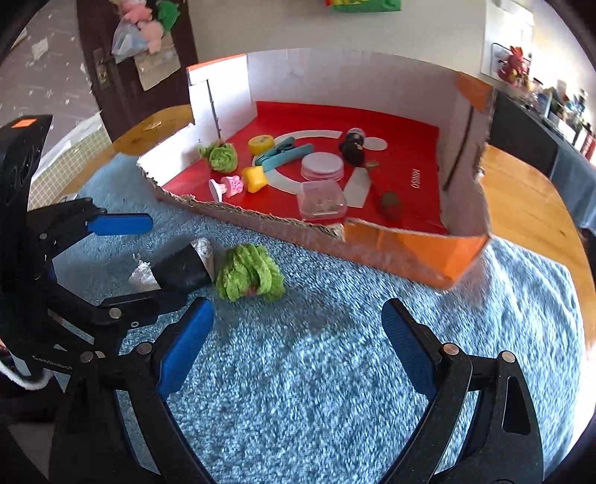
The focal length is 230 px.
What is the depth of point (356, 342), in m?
0.110
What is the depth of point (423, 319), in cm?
11.3
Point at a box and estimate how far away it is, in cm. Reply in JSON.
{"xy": [431, 113], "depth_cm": 20.2}
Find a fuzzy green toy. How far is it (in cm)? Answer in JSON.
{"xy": [249, 273], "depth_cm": 12.1}
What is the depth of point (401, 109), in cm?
22.0
